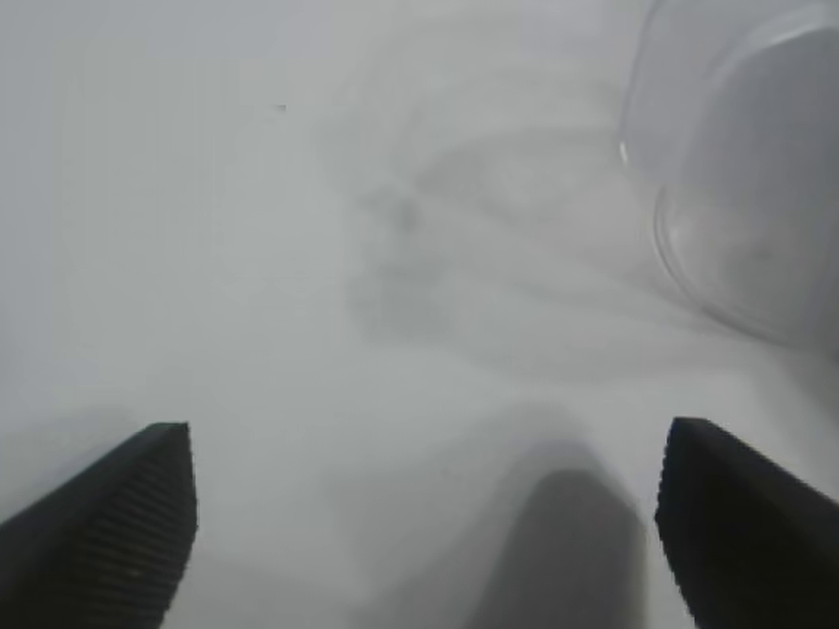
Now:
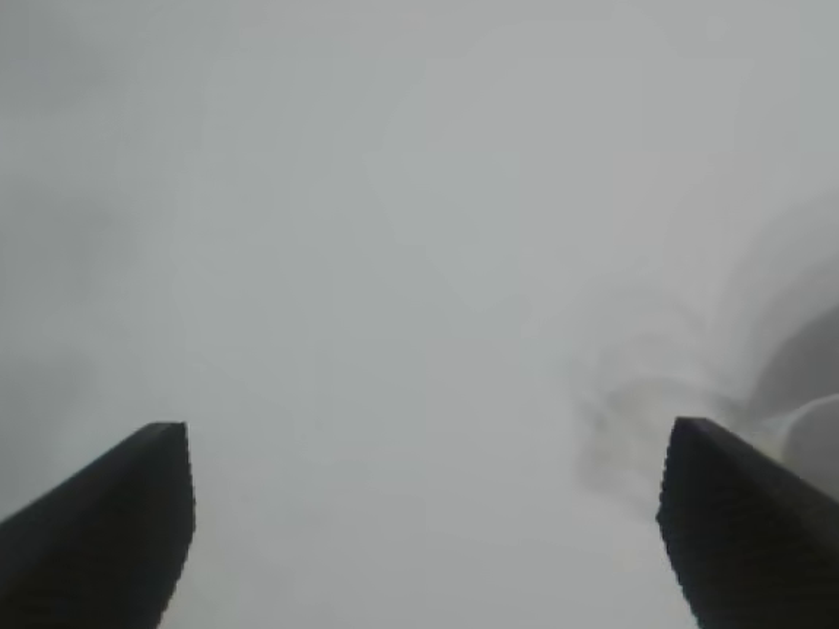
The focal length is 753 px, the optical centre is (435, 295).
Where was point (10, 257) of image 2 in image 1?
out of view
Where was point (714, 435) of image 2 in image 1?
on the gripper
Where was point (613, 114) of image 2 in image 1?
out of view
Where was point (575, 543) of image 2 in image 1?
[471, 470]
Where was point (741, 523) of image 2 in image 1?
on the gripper
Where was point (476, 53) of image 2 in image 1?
out of view
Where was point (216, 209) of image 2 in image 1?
out of view
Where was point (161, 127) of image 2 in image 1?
out of view
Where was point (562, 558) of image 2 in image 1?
[445, 508]
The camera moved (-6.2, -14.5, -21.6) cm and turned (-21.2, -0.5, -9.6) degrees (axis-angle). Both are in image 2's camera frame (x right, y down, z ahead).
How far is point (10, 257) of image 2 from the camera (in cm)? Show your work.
In image 1: out of view, so can't triangulate
Estimated depth ≈ 40.9 cm
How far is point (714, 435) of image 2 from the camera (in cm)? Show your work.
In image 1: it moves with the camera, so can't triangulate
Estimated depth ≈ 11.1 cm
